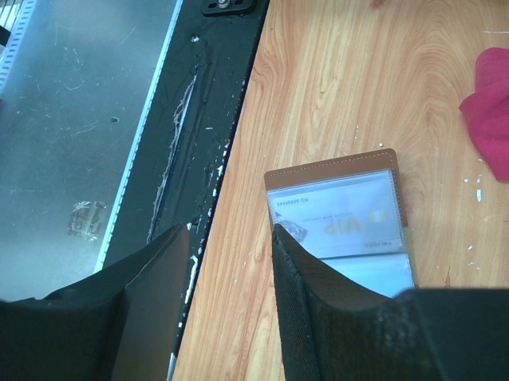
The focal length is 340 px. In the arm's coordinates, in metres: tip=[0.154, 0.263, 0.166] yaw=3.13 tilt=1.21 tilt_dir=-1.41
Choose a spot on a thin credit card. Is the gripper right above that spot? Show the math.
Thin credit card: pixel (338, 214)
Where the gripper would land: (306, 262)
Offset right in the picture ≈ 0.033 m
Offset up in the picture ≈ 0.032 m
Picture right, in the arm's axes = (cos(yaw), sin(yaw)) = (cos(3.13), sin(3.13)) = (-1.000, 0.012)
Picture up, in the arm's axes = (-sin(yaw), cos(yaw)) = (-0.012, -1.000)
Move = offset right × picture right + offset up × picture up = 0.033 × (-1.000, 0.012) + 0.032 × (-0.012, -1.000) = (-0.033, -0.032) m
New position = tip + move = (0.154, 0.263) + (-0.033, -0.032) = (0.121, 0.231) m
Distance to move = √((-0.033)² + (-0.032)²) = 0.046 m
Lined up (within 0.02 m)? 0.046 ≥ 0.02, so no
